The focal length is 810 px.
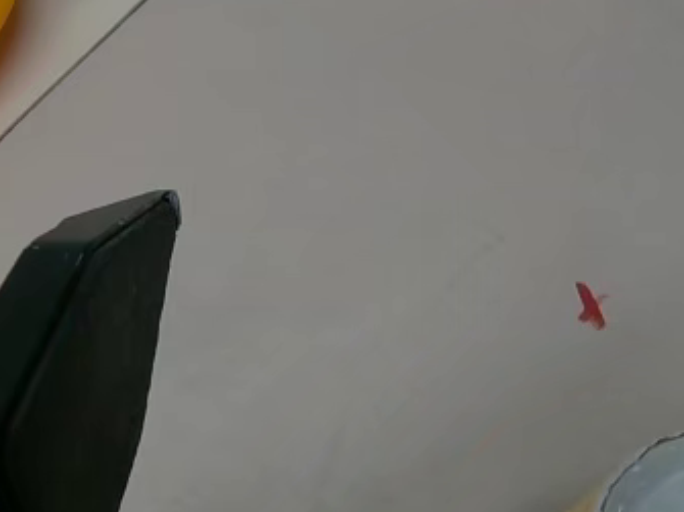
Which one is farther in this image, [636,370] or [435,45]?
[435,45]

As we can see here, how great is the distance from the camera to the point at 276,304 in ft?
0.827

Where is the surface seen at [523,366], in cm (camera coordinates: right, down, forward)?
(5.2, 3.1, 23.3)

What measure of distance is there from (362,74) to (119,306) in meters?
0.236

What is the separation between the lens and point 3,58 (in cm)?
32.7

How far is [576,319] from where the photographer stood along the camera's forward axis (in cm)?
23.9

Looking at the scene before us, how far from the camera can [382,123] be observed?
28.9cm

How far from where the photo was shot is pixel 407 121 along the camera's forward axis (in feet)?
0.946

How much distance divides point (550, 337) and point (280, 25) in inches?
6.68

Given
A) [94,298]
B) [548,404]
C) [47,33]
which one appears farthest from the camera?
[47,33]

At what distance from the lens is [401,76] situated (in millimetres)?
301

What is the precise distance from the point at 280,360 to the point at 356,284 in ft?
0.109

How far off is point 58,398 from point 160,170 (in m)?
0.226

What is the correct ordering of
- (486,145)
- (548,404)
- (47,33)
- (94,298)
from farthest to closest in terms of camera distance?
(47,33)
(486,145)
(548,404)
(94,298)

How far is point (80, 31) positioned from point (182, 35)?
45mm

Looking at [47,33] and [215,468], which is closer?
[215,468]

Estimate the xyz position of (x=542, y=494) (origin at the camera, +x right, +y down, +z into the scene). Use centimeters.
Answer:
(5.2, 6.2, 21.3)

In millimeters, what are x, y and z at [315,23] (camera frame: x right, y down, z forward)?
(-11, -95, 322)

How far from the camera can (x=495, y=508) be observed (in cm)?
21.2

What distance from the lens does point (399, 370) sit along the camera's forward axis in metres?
0.236

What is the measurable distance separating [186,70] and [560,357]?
0.180 metres

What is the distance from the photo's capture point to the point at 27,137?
30.2 centimetres

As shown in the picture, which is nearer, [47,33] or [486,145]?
[486,145]
